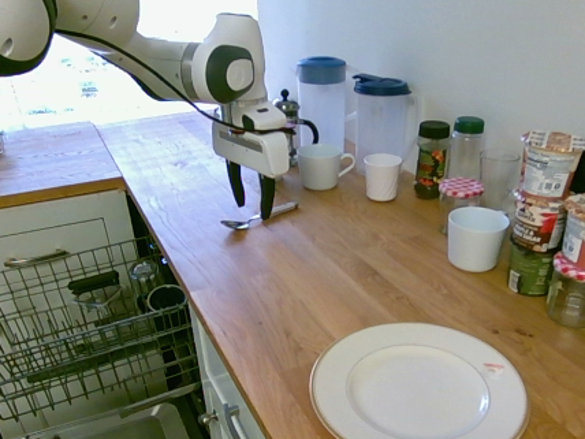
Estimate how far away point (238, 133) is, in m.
0.934
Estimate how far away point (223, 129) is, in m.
0.986
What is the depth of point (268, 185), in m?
0.969
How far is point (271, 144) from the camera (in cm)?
89.5
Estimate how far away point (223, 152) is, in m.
1.018
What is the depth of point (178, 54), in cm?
79.9
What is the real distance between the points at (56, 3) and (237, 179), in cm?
50.6
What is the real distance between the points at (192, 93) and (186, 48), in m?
0.064
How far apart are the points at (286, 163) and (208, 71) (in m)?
0.203
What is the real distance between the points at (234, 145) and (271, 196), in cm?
11.5
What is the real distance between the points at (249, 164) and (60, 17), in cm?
42.8
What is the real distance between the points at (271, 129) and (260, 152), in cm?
4.9
